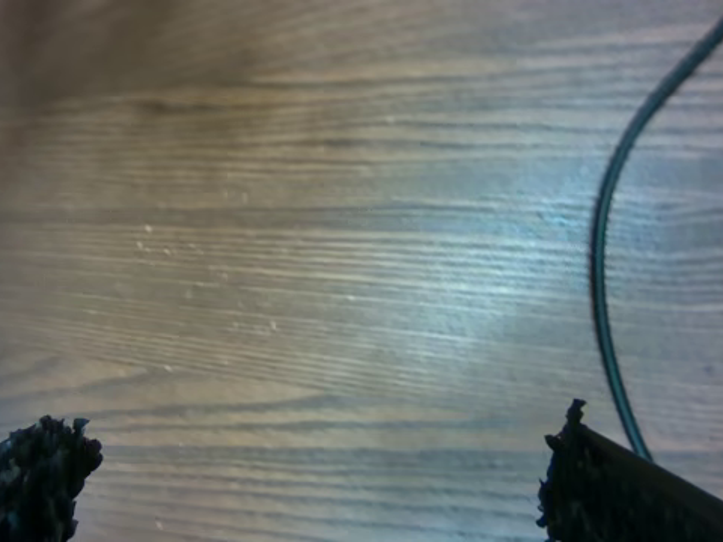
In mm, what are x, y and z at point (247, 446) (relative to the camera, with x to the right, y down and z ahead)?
(-58, 89, 242)

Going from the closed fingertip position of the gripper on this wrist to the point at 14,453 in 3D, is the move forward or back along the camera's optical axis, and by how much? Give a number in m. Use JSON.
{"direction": "back", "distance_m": 0.024}

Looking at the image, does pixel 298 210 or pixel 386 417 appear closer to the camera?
pixel 386 417

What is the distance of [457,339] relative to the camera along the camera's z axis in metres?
0.219

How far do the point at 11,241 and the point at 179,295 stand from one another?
0.145m

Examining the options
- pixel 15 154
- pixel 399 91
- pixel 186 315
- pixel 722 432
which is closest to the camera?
pixel 722 432

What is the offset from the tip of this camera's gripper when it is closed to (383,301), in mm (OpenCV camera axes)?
(18, -20, 135)

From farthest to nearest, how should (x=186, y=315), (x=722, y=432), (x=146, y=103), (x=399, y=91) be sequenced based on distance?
(x=146, y=103) → (x=186, y=315) → (x=399, y=91) → (x=722, y=432)

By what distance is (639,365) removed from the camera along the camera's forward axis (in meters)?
0.198

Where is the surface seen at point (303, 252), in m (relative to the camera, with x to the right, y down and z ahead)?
(-0.029, -0.009, 0.244)

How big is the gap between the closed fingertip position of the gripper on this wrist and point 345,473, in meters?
0.145

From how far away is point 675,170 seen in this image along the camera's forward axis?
0.660ft

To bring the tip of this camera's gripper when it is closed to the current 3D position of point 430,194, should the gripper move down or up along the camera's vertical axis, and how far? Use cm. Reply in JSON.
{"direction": "up", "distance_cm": 6.9}

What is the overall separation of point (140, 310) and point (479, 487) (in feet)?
0.648

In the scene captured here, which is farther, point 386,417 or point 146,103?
point 146,103

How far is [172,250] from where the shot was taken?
26.7 cm

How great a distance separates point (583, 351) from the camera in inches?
8.04

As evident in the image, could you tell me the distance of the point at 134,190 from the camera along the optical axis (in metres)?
0.279

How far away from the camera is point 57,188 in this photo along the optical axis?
298 mm

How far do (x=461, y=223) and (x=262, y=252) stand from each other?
100mm

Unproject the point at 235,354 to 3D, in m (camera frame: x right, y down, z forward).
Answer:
(-0.065, 0.043, 0.249)

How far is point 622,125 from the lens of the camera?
0.683 ft

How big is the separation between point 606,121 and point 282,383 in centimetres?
18.5

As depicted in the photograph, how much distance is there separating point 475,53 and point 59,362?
289 mm

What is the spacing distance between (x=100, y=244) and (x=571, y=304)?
257 millimetres

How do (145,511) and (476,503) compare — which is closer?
(476,503)

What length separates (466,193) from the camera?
224mm
